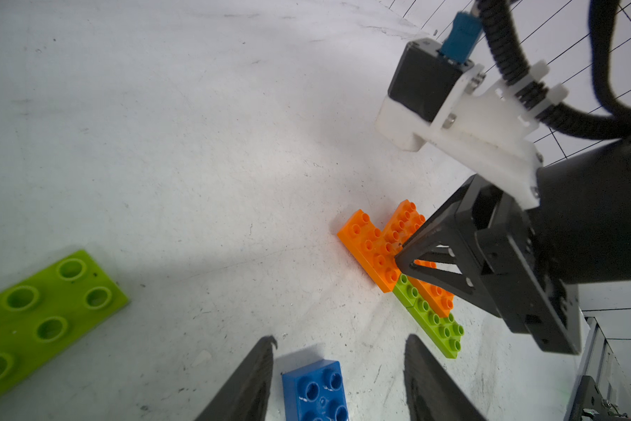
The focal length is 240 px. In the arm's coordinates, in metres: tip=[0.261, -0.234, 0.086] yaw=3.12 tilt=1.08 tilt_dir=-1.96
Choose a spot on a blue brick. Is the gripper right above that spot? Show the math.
Blue brick: at (314, 399)
Where the gripper would land: (264, 345)
Gap right in the picture ≈ 0.024 m
Gap up in the picture ≈ -0.024 m
Picture right, in the arm's axes = (cos(yaw), sin(yaw)) = (cos(3.12), sin(3.12)) = (-1.000, 0.022)
Picture up, in the arm's axes = (-sin(yaw), cos(yaw)) = (-0.022, -1.000)
Move = gap right · picture right + gap up · picture up = 0.024 · (-1.000, 0.022) + (-0.024) · (-0.022, -1.000) = (-0.023, 0.025) m
New position = tip + move = (0.261, -0.234) + (-0.023, 0.025) = (0.238, -0.209) m
Length of the move = √((-0.023)² + 0.025²) = 0.034 m
Lined up (within 0.02 m)? 0.034 ≥ 0.02, so no
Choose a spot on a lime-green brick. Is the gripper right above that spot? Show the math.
Lime-green brick: at (443, 330)
Where the gripper would land: (264, 345)
Gap right in the picture ≈ 0.155 m
Gap up in the picture ≈ 0.011 m
Picture right, in the arm's axes = (cos(yaw), sin(yaw)) = (cos(3.12), sin(3.12)) = (-1.000, 0.022)
Picture up, in the arm's axes = (-sin(yaw), cos(yaw)) = (-0.022, -1.000)
Move = gap right · picture right + gap up · picture up = 0.155 · (-1.000, 0.022) + 0.011 · (-0.022, -1.000) = (-0.155, -0.008) m
New position = tip + move = (0.261, -0.234) + (-0.155, -0.008) = (0.106, -0.242) m
Length of the move = √((-0.155)² + (-0.008)²) = 0.155 m
Lined up (within 0.02 m)? 0.155 ≥ 0.02, so no
